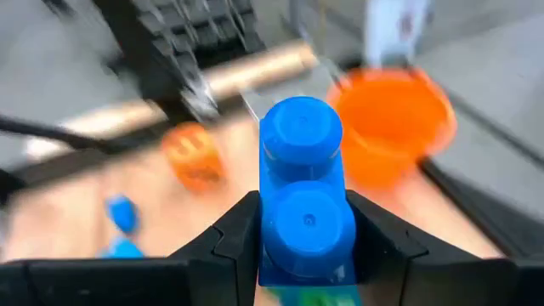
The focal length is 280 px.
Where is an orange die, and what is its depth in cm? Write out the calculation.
Pixel: (189, 149)
Endpoints: (174, 169), (215, 147)
Apparent size = sqrt((215 - 174)^2 + (169 - 147)^2) = 47 px
Actual size: about 7.6 cm
Distance from the camera = focal length * actual size / apparent size = 280 * 7.6 / 47 = 45.3 cm
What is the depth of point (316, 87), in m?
0.608
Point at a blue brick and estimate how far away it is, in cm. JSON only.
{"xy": [308, 221], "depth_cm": 7.7}
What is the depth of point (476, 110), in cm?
167.7
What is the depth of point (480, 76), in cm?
186.7
